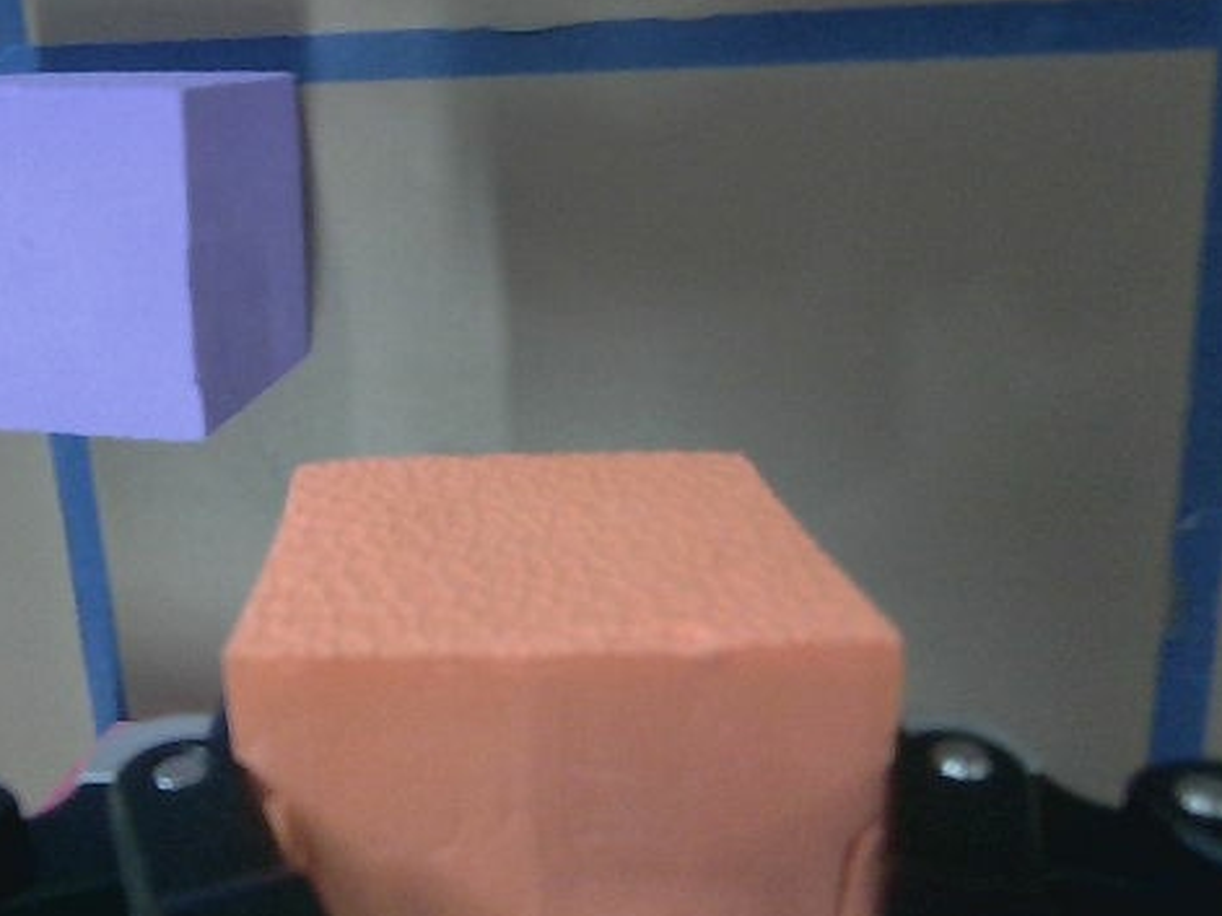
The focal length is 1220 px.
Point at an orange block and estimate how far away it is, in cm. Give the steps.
Pixel: (564, 709)
Opposite edges: (232, 714), (898, 714)
Size in the image = 898 - 232 = 666 px
Actual size ≈ 5.8 cm
Depth = focal length · actual size / size in the image = 1220 · 5.8 / 666 = 10.6 cm
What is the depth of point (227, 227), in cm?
21.7
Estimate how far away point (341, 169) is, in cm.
25.8
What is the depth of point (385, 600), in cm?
11.5
